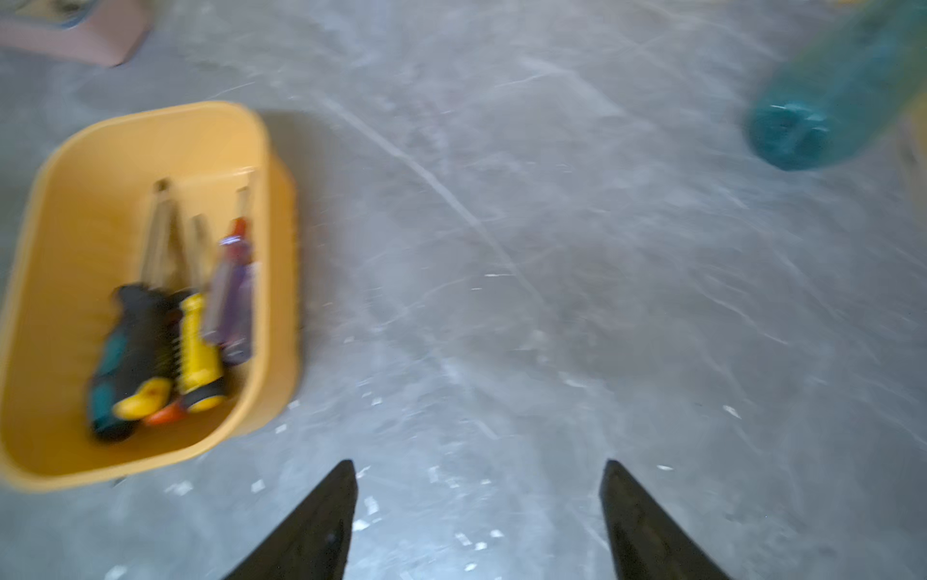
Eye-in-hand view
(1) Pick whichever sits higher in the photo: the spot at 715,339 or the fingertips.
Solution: the spot at 715,339
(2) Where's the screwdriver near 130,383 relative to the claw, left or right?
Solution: left
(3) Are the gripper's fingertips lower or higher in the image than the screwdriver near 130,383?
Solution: lower
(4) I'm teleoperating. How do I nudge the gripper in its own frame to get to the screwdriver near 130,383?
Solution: left by 236 millimeters, then down by 67 millimeters, then forward by 111 millimeters
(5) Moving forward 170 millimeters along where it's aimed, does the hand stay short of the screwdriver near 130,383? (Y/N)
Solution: N
